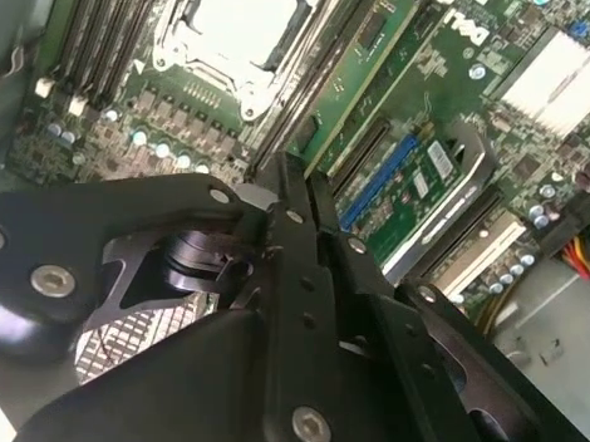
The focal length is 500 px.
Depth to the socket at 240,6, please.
The camera is 24.4 centimeters from the socket at 240,6.
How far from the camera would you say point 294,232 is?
That's 12.7 centimeters.
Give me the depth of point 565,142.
28.5 centimeters.
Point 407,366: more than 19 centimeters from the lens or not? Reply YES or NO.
NO.
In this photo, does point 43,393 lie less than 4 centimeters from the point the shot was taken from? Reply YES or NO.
NO.
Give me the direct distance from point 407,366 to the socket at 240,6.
~21.0 centimeters
